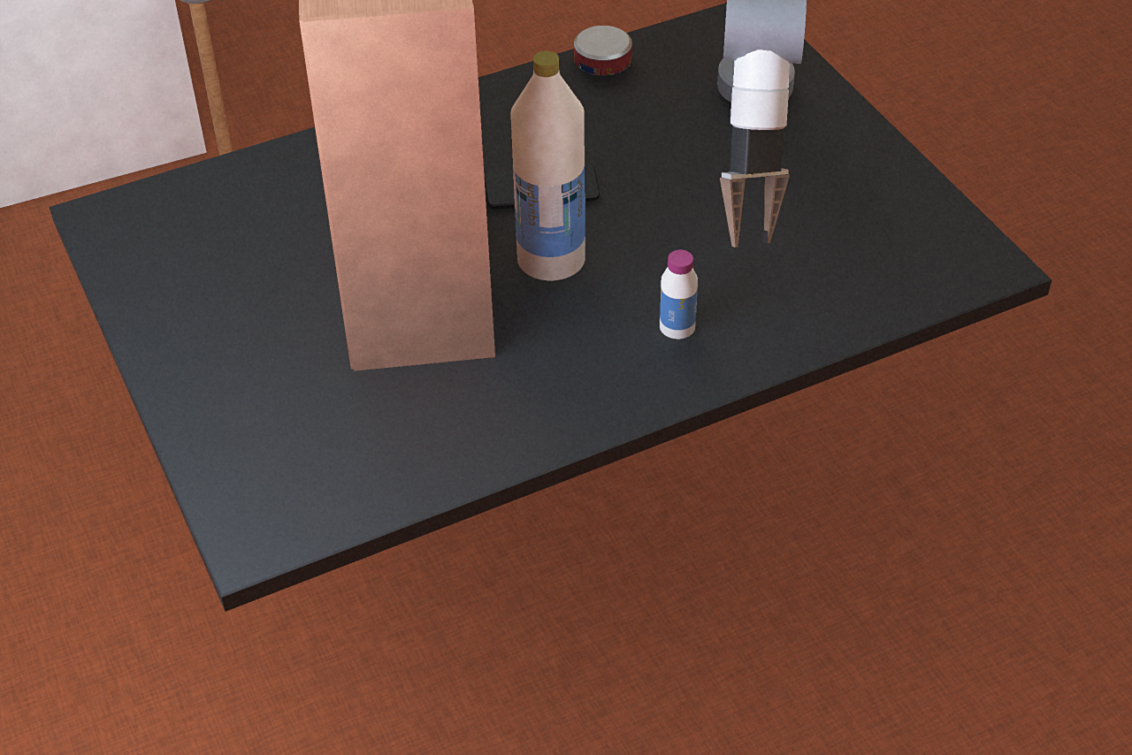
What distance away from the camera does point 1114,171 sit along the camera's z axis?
3539 mm

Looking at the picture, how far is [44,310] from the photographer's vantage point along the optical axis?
3.294 meters

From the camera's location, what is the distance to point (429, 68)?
1.787 m

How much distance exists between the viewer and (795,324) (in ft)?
7.003

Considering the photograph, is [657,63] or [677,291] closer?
[677,291]

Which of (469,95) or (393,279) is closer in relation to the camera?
(469,95)

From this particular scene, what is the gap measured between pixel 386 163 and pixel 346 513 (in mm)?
393

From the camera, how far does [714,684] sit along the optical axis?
105.60 inches

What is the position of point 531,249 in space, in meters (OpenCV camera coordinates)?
(-0.043, -0.161, 2.167)

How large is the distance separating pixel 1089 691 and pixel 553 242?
1173 mm

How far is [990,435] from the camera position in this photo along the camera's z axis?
9.965ft

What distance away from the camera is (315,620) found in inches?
109.40

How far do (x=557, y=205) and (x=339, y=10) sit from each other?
0.456 m

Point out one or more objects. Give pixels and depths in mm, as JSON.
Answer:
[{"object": "bottle", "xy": [678, 296], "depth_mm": 2068}]

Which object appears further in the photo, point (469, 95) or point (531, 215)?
point (531, 215)

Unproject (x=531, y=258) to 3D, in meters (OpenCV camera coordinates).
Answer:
(-0.043, -0.151, 2.178)

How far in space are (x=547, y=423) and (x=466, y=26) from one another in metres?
0.498

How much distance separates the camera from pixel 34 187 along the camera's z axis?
11.497ft
